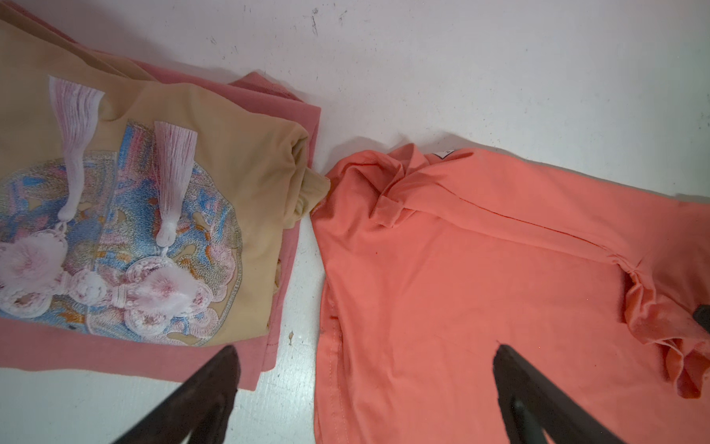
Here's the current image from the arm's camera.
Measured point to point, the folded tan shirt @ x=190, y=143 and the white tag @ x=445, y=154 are 8.3 inches apart.
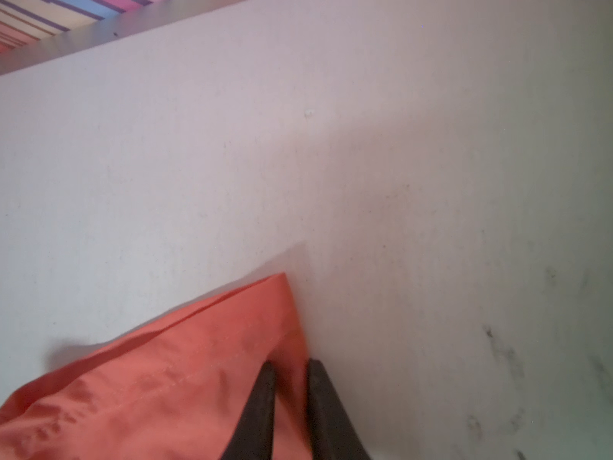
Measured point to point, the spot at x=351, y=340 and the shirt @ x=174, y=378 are 2.8 inches apart.
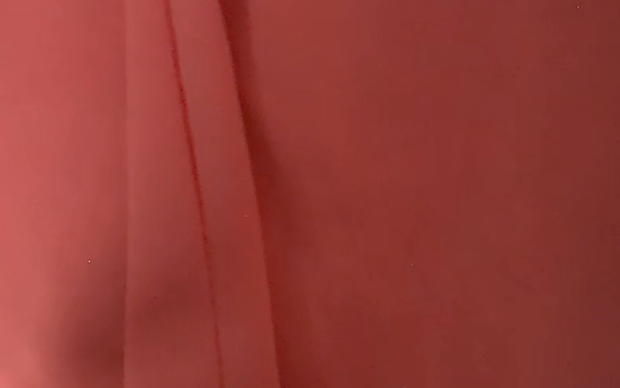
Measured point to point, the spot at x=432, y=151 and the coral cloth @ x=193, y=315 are 1.8 inches apart.
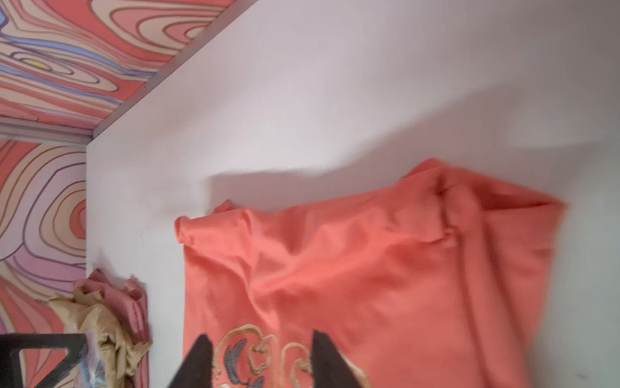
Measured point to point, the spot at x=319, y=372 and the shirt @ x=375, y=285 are 3.7 inches apart.
